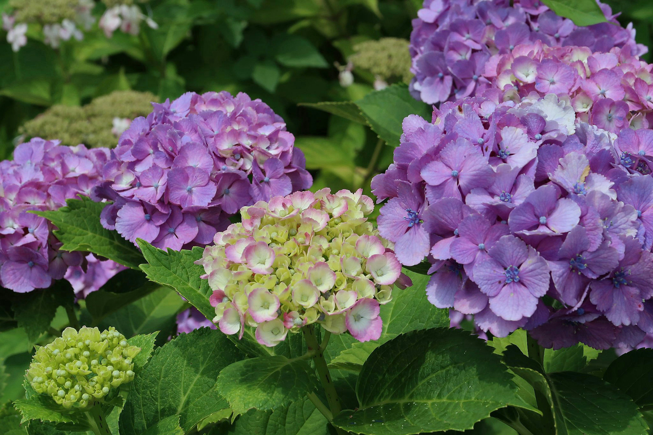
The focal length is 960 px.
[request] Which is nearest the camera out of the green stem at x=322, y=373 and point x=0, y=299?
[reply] The green stem at x=322, y=373 is nearer.
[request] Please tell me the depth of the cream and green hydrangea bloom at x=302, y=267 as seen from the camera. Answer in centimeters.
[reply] The cream and green hydrangea bloom at x=302, y=267 sits about 55.5 cm away.
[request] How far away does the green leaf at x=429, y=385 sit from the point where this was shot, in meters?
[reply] It's 0.571 m away.
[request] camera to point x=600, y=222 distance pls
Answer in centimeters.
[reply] The camera is 53.4 cm from point x=600, y=222.
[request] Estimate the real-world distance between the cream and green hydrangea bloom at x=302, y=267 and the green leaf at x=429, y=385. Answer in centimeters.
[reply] 10.5 cm
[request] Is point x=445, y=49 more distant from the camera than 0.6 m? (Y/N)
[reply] Y
